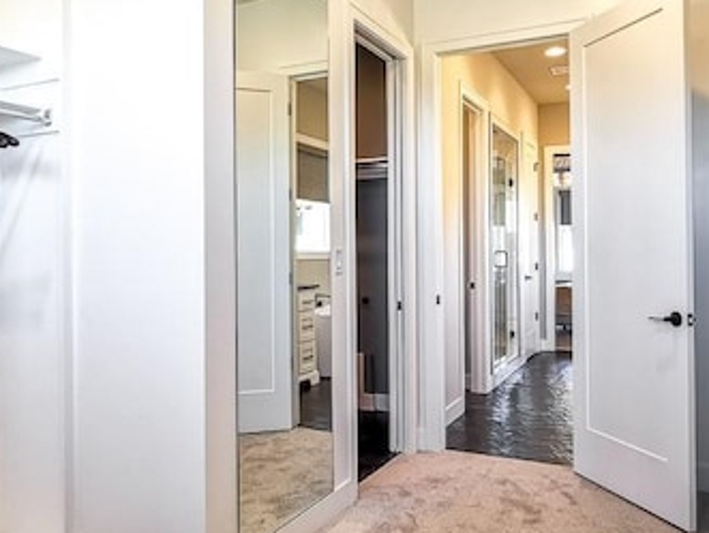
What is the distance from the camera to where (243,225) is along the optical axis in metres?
2.35

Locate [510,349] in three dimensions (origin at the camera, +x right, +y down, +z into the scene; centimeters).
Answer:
(152, 82, 650)

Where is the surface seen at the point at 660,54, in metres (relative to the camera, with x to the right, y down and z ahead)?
(1.32, -0.92, 2.89)

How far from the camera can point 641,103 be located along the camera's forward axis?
118 inches

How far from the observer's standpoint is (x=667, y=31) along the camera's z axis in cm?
284

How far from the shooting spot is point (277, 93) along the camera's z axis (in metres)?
2.56

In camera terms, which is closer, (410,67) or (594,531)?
(594,531)

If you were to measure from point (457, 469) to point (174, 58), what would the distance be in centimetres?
255

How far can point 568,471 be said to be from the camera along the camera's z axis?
11.5ft

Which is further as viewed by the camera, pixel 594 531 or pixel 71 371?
pixel 594 531

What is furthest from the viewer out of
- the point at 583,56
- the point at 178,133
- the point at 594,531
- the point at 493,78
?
the point at 493,78

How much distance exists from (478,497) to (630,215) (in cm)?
150

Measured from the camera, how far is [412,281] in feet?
12.3

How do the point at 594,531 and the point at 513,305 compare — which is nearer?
the point at 594,531

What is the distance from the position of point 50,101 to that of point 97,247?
582 millimetres

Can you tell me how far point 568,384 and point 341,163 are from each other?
12.2 ft

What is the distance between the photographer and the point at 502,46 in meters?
3.67

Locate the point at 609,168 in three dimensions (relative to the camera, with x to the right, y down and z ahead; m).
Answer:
(1.22, -0.48, 3.20)

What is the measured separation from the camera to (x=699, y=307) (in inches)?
130

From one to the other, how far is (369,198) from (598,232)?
128 centimetres

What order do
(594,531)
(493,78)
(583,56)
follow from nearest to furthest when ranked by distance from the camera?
(594,531)
(583,56)
(493,78)

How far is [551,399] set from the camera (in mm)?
5220

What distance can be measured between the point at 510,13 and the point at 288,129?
67.5 inches
